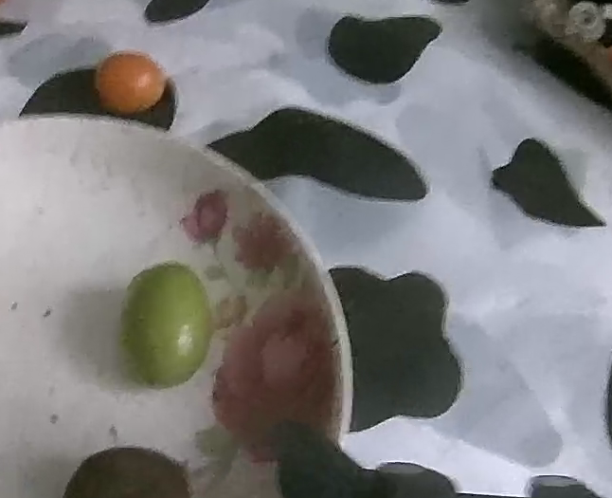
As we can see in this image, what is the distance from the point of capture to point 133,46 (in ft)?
1.048

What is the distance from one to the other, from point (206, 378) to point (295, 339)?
3.1 centimetres

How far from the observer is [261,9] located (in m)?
0.338

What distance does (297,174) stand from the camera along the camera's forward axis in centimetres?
27.2

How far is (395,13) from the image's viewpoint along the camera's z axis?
0.344 metres

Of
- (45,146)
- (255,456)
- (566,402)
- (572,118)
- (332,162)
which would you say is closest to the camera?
(255,456)

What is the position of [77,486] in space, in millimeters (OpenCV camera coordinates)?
(-59, 64, 175)

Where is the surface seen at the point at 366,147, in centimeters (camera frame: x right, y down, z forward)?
(2.5, -4.0, 28.5)

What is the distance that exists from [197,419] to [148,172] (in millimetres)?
90

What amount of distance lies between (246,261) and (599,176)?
162mm

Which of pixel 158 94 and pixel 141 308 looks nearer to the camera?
pixel 141 308

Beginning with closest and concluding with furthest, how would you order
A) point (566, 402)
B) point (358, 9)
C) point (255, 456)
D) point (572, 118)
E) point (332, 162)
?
point (255, 456) < point (566, 402) < point (332, 162) < point (572, 118) < point (358, 9)

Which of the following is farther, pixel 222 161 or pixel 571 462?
pixel 222 161

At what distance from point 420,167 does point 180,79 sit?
112 millimetres

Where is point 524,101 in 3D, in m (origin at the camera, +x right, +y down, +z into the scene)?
(0.102, -0.066, 0.311)

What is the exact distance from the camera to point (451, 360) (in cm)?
22.6

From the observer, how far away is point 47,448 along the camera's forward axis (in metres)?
0.196

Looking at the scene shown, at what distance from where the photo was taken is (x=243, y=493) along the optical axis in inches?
7.44

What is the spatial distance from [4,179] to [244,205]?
0.305ft

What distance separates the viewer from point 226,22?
33.3 centimetres

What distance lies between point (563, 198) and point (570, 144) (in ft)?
0.109

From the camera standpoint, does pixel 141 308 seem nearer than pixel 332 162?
Yes

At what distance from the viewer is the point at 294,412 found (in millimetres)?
198
